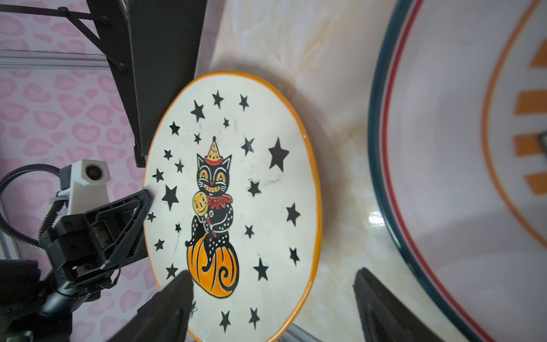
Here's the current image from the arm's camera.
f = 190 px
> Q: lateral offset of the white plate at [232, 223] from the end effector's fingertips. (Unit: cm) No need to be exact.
3cm to the left.
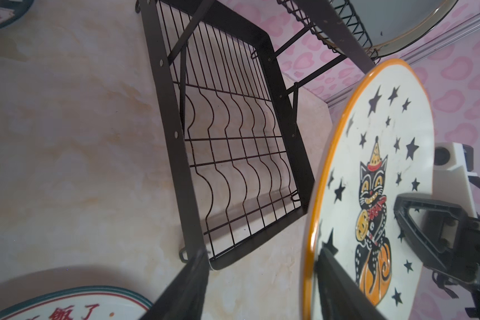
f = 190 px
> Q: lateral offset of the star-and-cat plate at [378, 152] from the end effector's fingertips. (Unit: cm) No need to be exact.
9cm to the right.
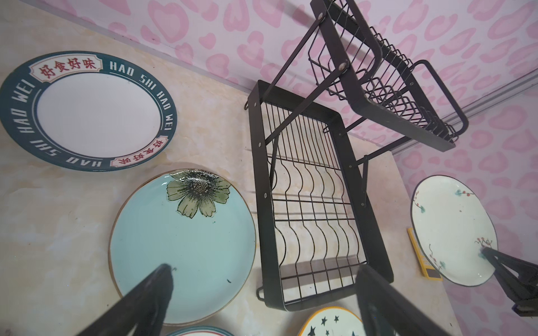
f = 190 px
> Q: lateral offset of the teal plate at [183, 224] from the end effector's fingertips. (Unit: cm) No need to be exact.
12cm to the left.
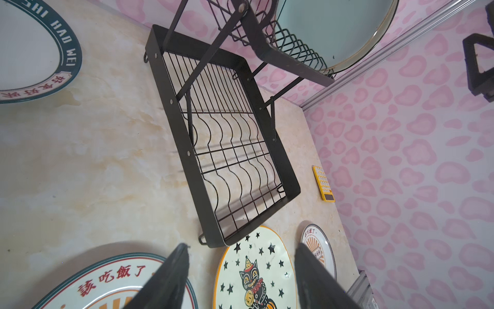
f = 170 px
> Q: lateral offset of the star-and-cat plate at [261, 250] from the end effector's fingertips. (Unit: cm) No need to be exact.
5cm to the right.
